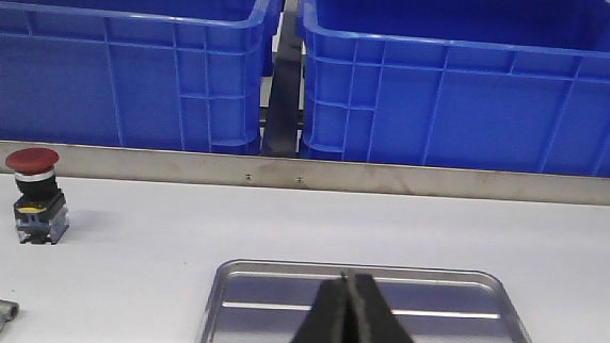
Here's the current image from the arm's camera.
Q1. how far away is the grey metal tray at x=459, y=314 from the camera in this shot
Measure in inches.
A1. 16.3 inches

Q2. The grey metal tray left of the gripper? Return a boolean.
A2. false

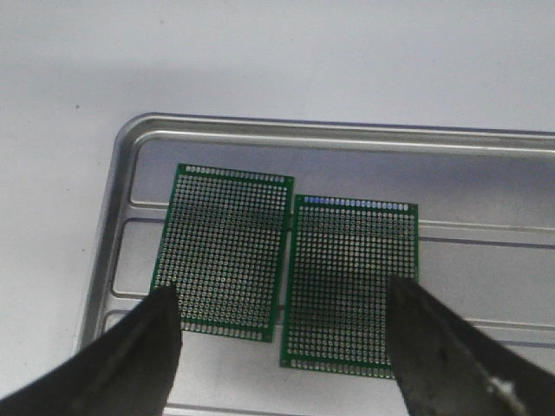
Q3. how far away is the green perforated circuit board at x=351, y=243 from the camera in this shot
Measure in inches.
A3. 8.1 inches

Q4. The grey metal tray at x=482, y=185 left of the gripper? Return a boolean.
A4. false

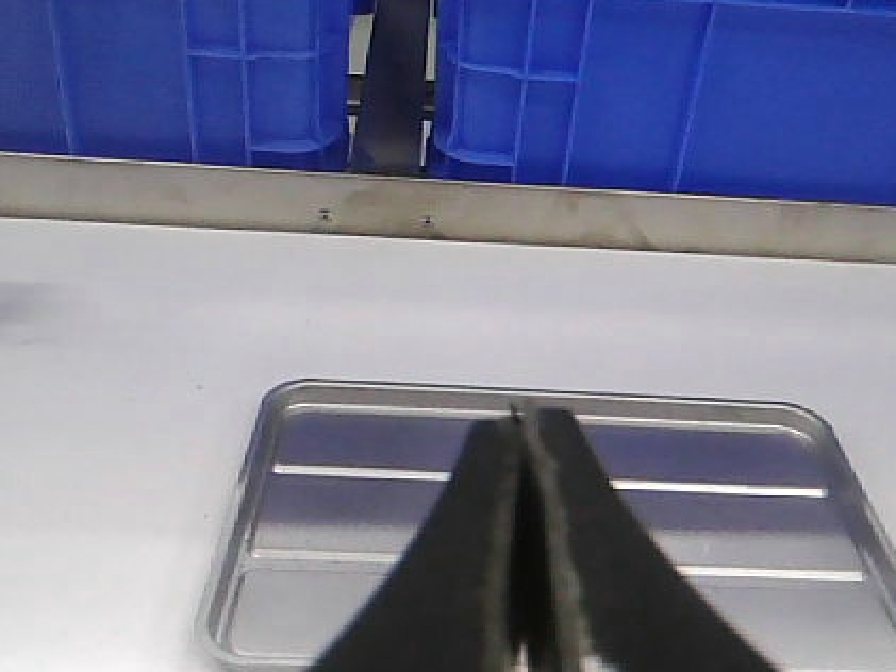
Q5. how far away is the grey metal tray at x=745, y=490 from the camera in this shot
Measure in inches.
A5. 16.3 inches

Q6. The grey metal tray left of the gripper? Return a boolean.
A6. false

